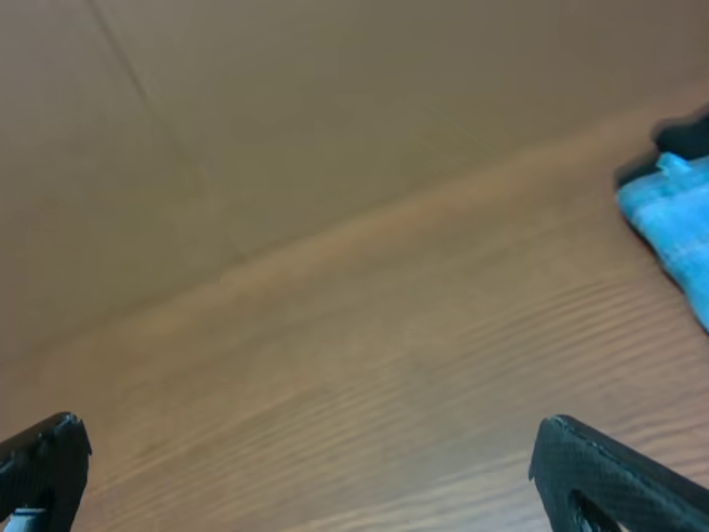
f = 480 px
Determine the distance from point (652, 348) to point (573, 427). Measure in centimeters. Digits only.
33.5

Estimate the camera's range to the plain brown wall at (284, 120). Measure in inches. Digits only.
21.6

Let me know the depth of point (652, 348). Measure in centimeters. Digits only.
36.9

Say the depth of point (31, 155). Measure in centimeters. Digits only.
50.5

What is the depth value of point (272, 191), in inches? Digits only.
23.4

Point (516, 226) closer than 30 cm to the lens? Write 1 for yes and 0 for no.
0

